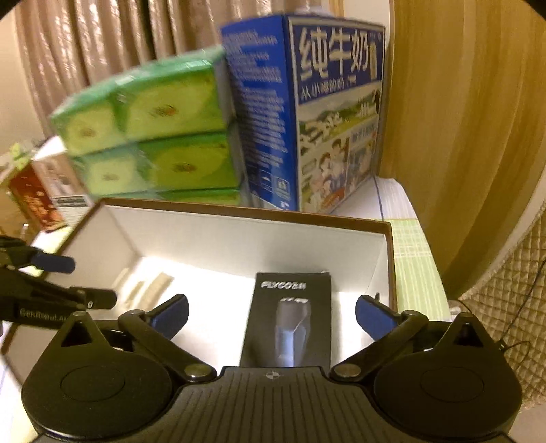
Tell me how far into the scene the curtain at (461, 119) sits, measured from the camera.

33.4 cm

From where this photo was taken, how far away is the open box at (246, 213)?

23.6 cm

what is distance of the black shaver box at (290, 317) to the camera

23.0 cm

